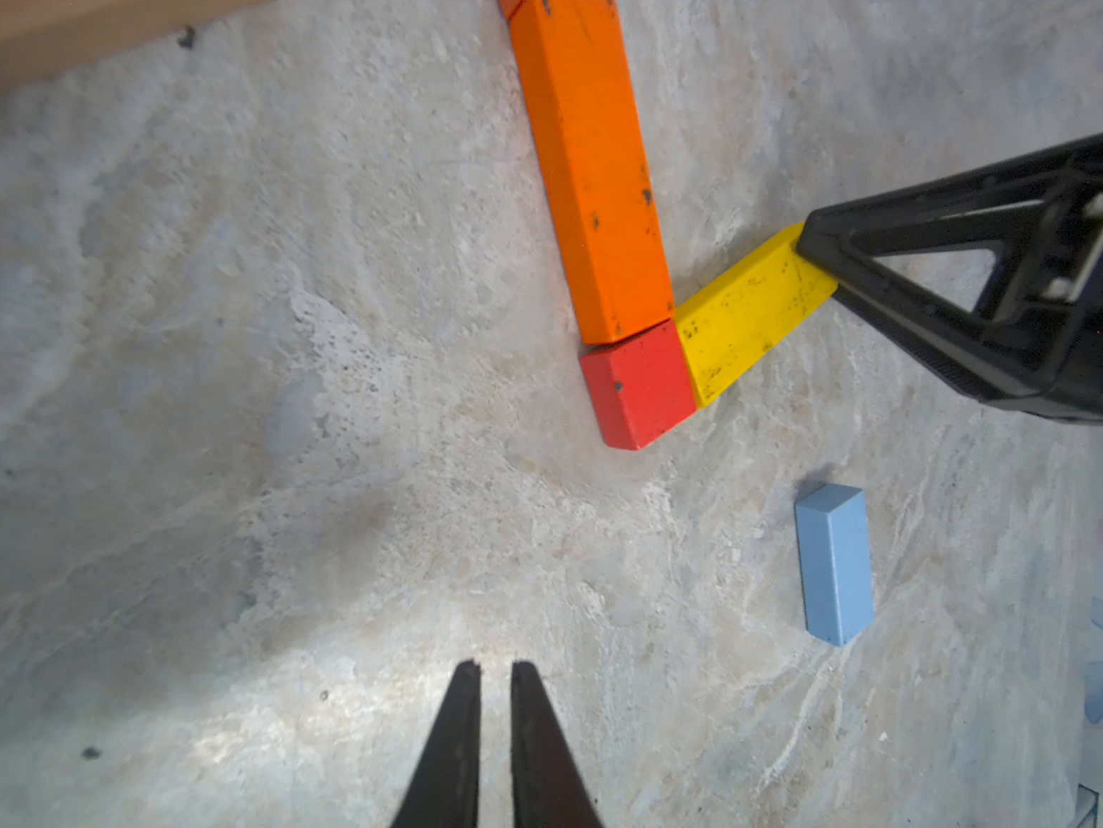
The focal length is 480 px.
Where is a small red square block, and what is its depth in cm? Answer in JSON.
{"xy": [637, 375], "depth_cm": 14.4}
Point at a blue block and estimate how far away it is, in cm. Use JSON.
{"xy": [830, 513], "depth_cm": 20.0}
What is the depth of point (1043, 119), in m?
0.323
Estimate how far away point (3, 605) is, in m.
0.092
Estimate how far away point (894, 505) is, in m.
0.255
